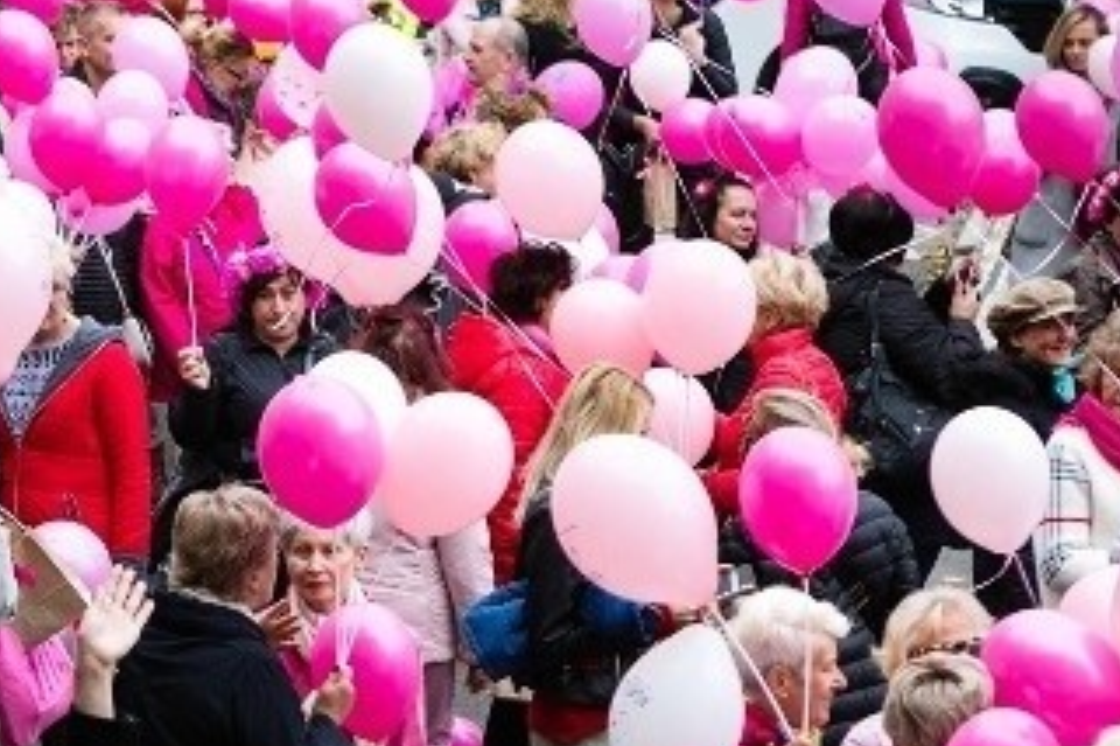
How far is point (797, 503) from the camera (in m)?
8.04
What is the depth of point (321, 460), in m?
7.79
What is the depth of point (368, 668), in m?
7.70
